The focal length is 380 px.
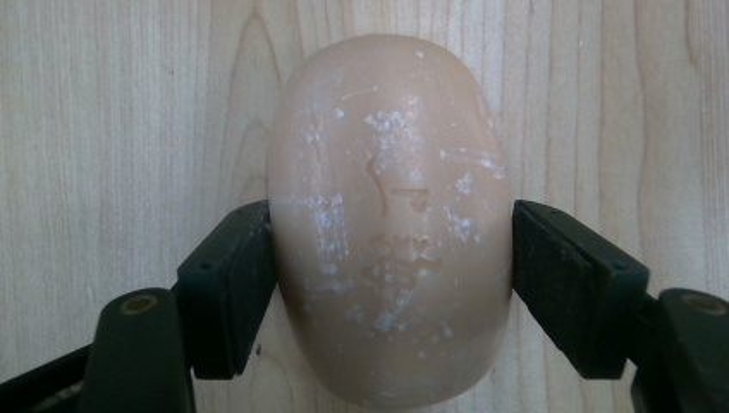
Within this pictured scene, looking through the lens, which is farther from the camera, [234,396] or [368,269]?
[234,396]

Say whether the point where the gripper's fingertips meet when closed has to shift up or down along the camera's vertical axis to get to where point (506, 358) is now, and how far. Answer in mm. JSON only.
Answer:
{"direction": "down", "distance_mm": 38}

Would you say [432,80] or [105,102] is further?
[105,102]

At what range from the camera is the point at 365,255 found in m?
0.071

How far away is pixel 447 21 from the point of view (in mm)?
108

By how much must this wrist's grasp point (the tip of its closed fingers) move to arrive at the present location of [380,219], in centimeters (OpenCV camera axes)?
(-0.6, -0.4, -4.1)

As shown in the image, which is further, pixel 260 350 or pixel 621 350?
pixel 260 350

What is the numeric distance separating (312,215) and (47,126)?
89mm

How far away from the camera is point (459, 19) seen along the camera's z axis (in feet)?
0.355

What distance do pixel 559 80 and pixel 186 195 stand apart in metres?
0.113

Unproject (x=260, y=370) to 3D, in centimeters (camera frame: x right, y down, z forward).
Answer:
(-3.0, 4.7, 10.6)

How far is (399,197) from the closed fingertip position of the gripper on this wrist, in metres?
0.042

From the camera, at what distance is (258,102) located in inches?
4.20

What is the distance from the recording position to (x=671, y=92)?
0.110 meters

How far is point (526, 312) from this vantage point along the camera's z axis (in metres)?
0.108

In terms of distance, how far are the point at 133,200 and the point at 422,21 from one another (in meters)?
0.098

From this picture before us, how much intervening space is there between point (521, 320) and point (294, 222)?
7.5 cm

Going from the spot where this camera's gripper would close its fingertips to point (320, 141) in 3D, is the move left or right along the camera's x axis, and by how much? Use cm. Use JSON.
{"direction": "left", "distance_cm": 1.7}

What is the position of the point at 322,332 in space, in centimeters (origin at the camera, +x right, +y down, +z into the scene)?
(-0.8, 2.6, 7.5)

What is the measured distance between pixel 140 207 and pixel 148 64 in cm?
4.1

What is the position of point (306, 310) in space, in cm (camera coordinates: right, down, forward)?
(-1.2, 2.1, 7.6)

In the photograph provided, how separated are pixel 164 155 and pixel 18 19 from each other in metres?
0.056

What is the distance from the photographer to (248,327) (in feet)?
0.237

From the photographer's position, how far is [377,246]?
0.233ft

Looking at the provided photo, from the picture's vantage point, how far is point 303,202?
2.92 inches
